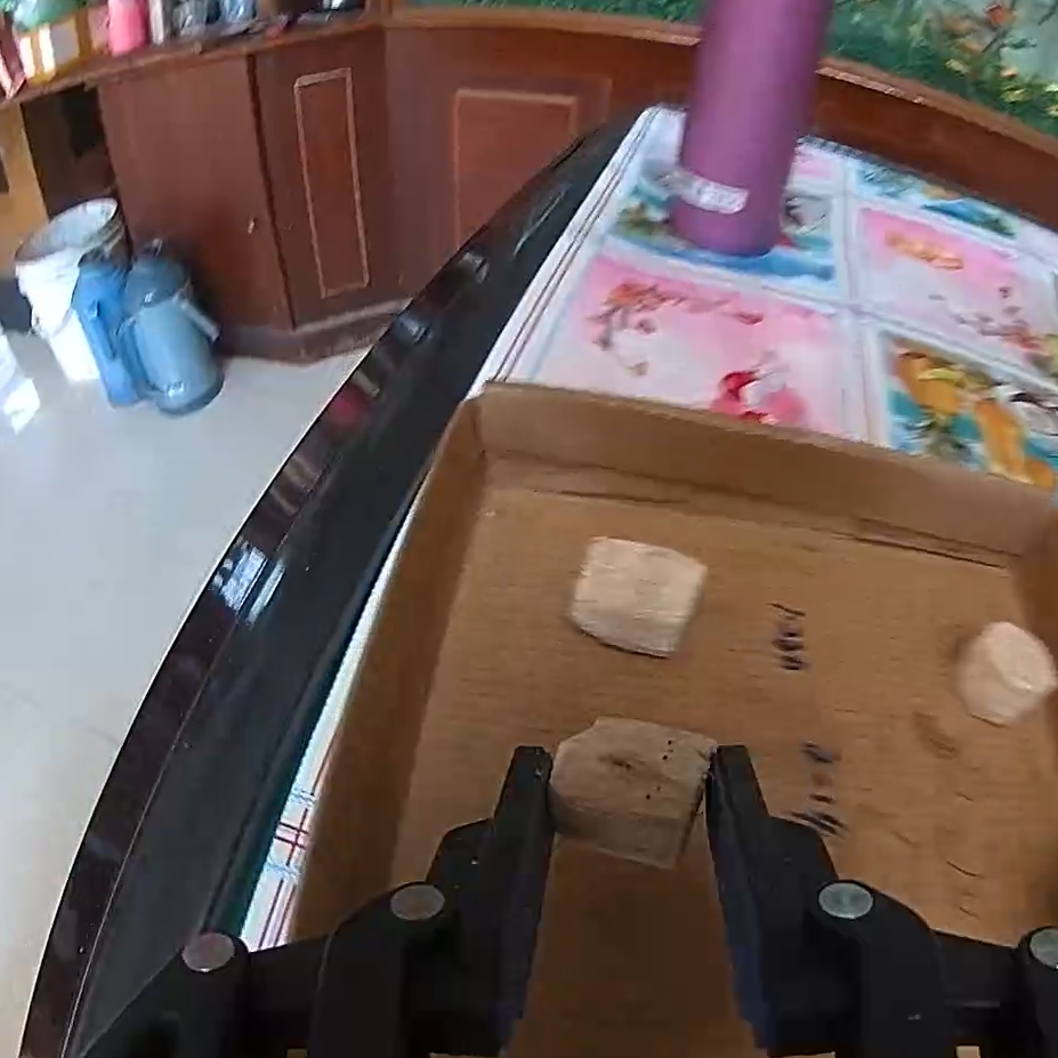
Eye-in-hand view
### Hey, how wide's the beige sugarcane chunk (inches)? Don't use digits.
One inch

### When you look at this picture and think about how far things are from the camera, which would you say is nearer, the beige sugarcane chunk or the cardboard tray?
The beige sugarcane chunk

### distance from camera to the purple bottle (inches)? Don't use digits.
Ten inches

